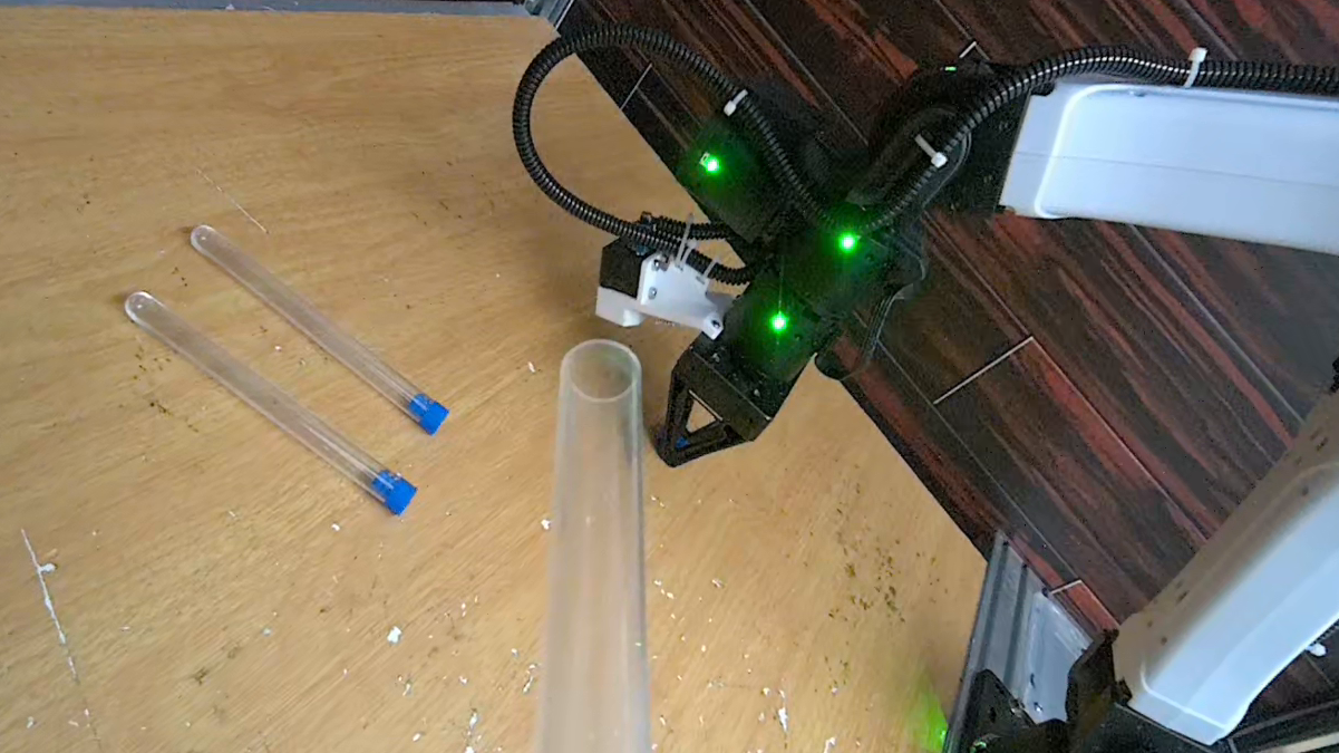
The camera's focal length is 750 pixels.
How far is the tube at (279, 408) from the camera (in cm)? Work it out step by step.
Physical size ≈ 16.4 cm
Edge pixels: (128, 298), (408, 503)
Size in the image = √((408 − 128)² + (503 − 298)²) = 347 px
Depth = focal length × physical size ÷ size in the image = 750 × 16.4 ÷ 347 = 35.4 cm
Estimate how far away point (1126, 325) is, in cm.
65.7
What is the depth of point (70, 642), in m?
0.281
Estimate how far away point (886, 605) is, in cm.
61.5
